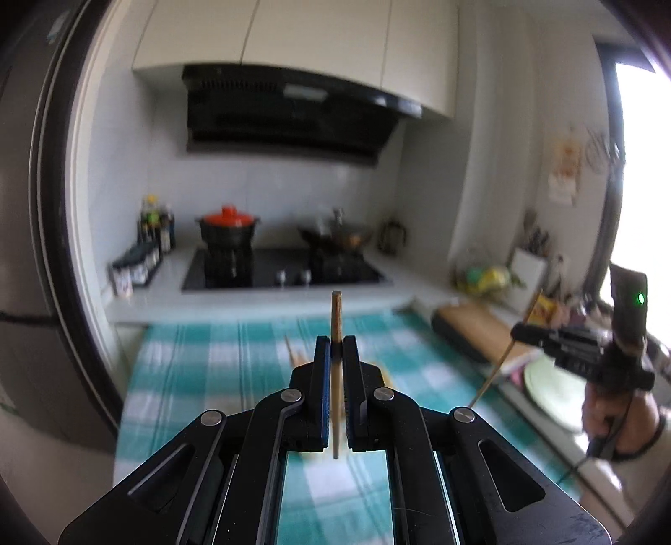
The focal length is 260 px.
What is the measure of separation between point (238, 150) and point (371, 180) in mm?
685

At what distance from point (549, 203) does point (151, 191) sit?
1755mm

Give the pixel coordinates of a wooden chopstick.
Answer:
(336, 315)

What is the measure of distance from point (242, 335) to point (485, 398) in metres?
0.661

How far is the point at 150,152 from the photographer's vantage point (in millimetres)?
831

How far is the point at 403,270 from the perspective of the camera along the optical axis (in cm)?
113.7

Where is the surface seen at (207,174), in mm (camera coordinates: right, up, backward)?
(-559, 459, -994)

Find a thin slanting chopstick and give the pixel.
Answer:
[499,365]

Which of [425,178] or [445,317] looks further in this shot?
[425,178]

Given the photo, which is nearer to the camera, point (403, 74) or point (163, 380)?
point (163, 380)

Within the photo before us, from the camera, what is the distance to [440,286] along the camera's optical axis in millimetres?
1023

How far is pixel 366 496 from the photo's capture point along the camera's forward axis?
11.98 inches

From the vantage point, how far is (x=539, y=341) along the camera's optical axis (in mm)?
187

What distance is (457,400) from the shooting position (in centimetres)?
51.9

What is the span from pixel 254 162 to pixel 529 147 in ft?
3.946

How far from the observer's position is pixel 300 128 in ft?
3.036

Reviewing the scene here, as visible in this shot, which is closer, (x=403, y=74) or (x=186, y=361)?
(x=186, y=361)

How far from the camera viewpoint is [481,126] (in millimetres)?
815

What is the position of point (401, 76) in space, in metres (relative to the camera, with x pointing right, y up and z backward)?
(0.260, 0.763, -0.740)
